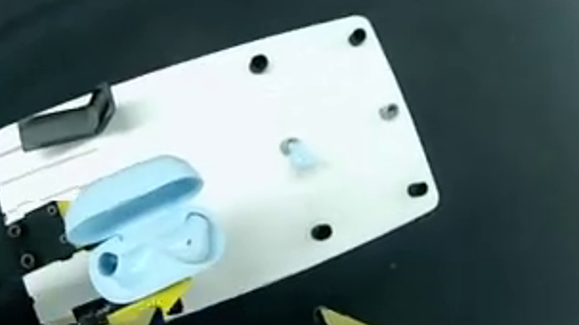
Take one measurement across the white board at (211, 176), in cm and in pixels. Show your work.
Physical span ≈ 15.9 cm
Edges: (171, 67), (253, 289)
Apparent span = √((253 − 171)² + (289 − 67)²) = 237 px
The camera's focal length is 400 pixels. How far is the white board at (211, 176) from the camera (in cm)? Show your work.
Depth = focal length × physical span ÷ apparent span = 400 × 15.9 ÷ 237 = 26.8 cm
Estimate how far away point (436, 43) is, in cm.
30.7
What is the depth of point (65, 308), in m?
0.238
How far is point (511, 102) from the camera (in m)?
0.310
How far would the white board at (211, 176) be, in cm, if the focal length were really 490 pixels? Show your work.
Depth = focal length × physical span ÷ apparent span = 490 × 15.9 ÷ 237 = 32.9 cm
